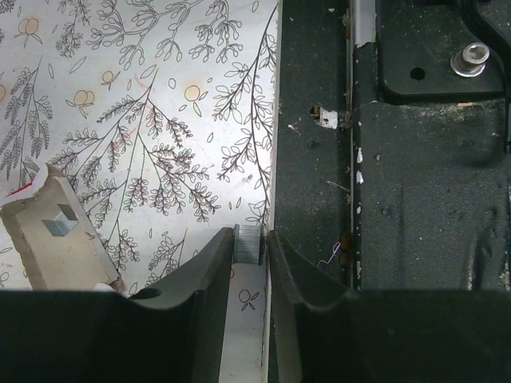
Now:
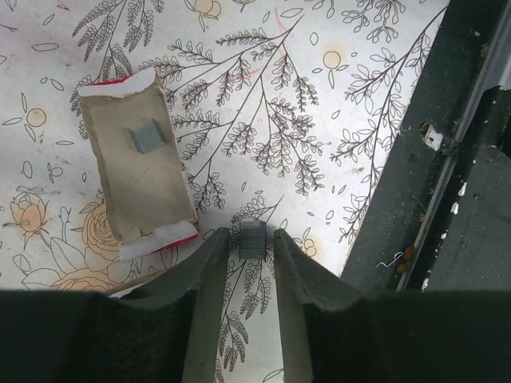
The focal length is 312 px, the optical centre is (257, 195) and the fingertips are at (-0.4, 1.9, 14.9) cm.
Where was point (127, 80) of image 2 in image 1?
[33, 181]
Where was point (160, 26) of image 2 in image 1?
[54, 129]
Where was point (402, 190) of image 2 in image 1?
[314, 180]
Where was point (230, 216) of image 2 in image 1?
[146, 265]
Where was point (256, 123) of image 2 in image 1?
[145, 173]
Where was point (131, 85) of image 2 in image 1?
[36, 184]
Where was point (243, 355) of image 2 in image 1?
out of view
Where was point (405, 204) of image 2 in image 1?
[324, 192]
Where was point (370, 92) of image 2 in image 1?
[235, 105]
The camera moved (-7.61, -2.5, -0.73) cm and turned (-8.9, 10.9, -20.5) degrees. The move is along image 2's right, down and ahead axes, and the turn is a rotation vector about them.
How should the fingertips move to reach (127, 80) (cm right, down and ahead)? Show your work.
Same point in image 1: (33, 181)
Lens distortion: small
Without the rotation = (33, 181) rotated by (8.9, -10.9, 20.5) degrees = (-50, 17)
Shift in x = -50 - 127 = -177 px
Pixels from centre = -50 - 257 = -307 px
Depth = (focal length * move right - pixels from centre * move ahead) / shift = (312 * (-7.61) - (-307) * (-0.73)) / (-177) = (-2374.32 - 224.11) / (-177) = -2598.43 / (-177) = 14.7 cm
Right of the camera = (x - centre x) * depth / focal length = (127 - 257) * 14.7 / 312 = -6.1 cm
Down from the camera = (y - centre y) * depth / focal length = (80 - 195) * 14.7 / 312 = -5.4 cm
Offset = (right, down, depth) - fingertips = (-6.1, -5.4, 14.7) - (-0.4, 1.9, 14.9) = (-5.7, -7.3, -0.2) cm
Would closing now pinch that exact spot? no
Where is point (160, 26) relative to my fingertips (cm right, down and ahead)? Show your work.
Same point in image 1: (54, 129)
Lens distortion: small
Without the rotation = (54, 129) rotated by (8.9, -10.9, 20.5) degrees = (-5, -35)
Shift in x = -5 - 160 = -165 px
Pixels from centre = -5 - 257 = -262 px
Depth = (focal length * move right - pixels from centre * move ahead) / shift = (312 * (-7.61) - (-262) * (-0.73)) / (-165) = (-2374.32 - 191.26) / (-165) = -2565.58 / (-165) = 15.5 cm
Right of the camera = (x - centre x) * depth / focal length = (160 - 257) * 15.5 / 312 = -4.8 cm
Down from the camera = (y - centre y) * depth / focal length = (26 - 195) * 15.5 / 312 = -8.4 cm
Offset = (right, down, depth) - fingertips = (-4.8, -8.4, 15.5) - (-0.4, 1.9, 14.9) = (-4.4, -10.3, 0.6) cm
Would closing now pinch that exact spot? no
